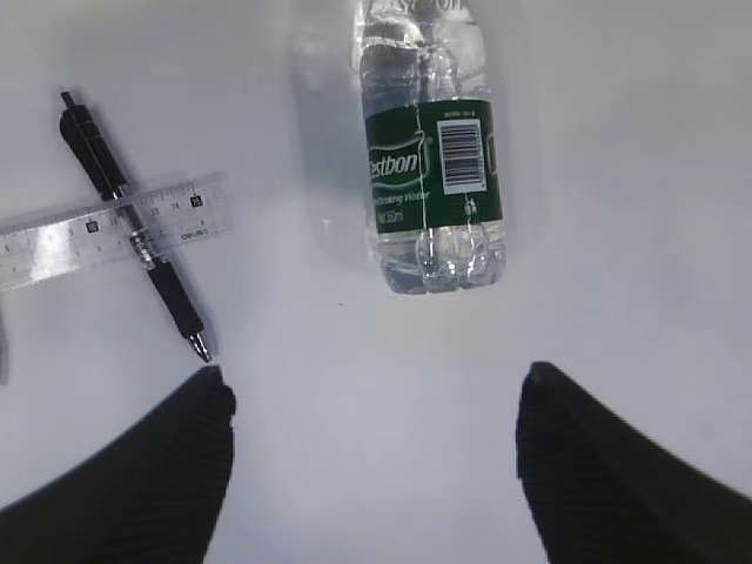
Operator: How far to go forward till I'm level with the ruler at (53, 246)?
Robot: About 15.9 centimetres, forward only.
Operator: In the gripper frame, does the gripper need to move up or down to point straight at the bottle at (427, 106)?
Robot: The gripper should go up.
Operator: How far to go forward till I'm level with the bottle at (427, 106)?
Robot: About 15.0 centimetres, forward only.
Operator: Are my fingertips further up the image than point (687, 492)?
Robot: Yes.
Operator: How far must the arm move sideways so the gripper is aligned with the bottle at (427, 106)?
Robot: Maybe 2.6 centimetres right.
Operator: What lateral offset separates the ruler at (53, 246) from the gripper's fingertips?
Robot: Maybe 14.9 centimetres left.
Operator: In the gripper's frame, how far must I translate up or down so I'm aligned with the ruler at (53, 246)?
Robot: Shift 3.6 centimetres down.
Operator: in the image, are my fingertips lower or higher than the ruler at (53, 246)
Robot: In the image, the fingertips appear lower than the ruler at (53, 246).
